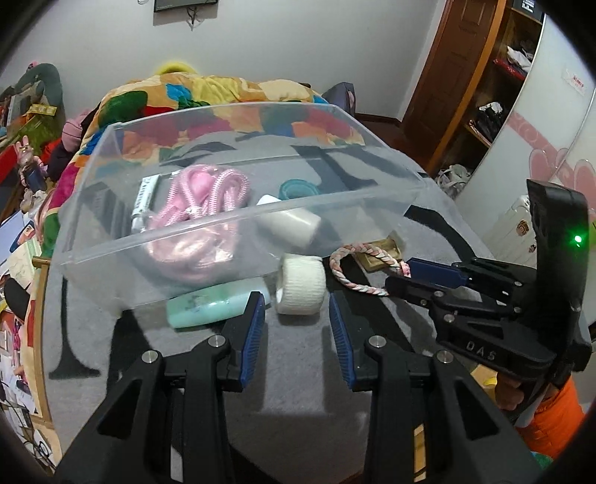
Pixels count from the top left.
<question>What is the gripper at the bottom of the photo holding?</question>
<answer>Nothing, its jaws are open</answer>
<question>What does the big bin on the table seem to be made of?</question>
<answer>Clear plastic</answer>
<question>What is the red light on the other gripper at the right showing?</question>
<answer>The light is green, not red</answer>
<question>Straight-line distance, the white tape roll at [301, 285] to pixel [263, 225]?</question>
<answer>41 mm</answer>
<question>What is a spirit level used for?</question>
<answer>It is used to check whether a surface is level or upright.</answer>
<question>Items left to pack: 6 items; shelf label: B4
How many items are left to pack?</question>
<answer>6 items</answer>
